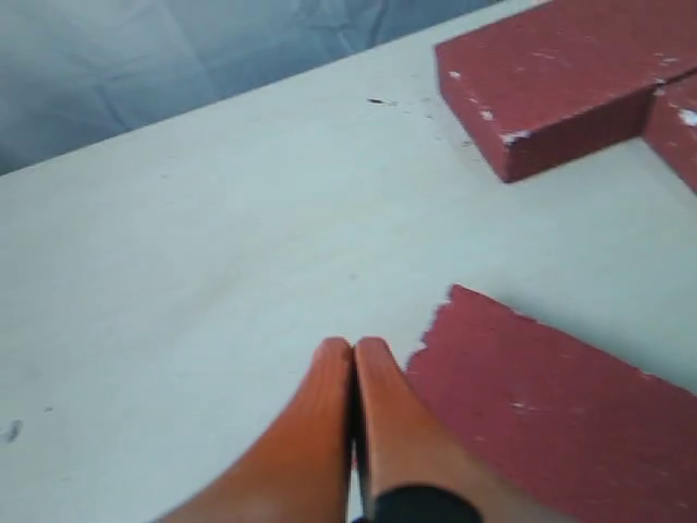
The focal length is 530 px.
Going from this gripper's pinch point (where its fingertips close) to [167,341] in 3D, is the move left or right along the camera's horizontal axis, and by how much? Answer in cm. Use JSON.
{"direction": "left", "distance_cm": 13.2}

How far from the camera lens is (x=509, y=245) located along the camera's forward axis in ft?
1.254

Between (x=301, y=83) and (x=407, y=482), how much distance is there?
49.5 cm

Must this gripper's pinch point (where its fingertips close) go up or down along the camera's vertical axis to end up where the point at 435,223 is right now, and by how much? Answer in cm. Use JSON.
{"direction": "up", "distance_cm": 4.2}

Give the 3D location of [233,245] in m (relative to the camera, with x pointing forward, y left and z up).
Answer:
(0.427, 0.090, -0.007)

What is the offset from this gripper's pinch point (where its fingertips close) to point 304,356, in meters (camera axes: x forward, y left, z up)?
(0.245, 0.030, -0.049)

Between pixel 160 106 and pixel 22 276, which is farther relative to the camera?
pixel 160 106

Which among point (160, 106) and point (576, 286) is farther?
point (160, 106)

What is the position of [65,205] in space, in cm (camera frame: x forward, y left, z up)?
(48.6, 25.2, 2.9)

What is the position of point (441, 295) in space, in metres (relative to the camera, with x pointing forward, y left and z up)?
(0.370, -0.066, -0.040)

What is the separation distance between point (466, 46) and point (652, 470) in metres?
0.326

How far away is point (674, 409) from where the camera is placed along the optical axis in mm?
246

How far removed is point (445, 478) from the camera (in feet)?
0.218

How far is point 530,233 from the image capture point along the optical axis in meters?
0.385

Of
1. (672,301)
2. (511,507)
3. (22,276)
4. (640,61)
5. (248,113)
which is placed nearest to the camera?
(511,507)

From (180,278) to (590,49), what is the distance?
358mm

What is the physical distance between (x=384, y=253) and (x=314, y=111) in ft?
0.567

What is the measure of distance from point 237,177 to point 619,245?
0.995 ft

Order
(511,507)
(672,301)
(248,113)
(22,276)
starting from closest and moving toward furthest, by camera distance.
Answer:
(511,507), (672,301), (22,276), (248,113)

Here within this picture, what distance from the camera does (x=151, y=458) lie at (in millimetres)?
345

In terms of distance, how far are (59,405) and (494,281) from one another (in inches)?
12.38

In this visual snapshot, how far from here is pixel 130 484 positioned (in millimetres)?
339

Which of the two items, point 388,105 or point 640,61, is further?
point 388,105

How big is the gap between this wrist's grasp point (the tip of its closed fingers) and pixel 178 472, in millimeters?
268

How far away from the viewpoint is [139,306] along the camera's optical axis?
41.1cm

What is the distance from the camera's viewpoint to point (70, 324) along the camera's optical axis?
1.357 feet

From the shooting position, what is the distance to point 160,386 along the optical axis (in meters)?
0.371
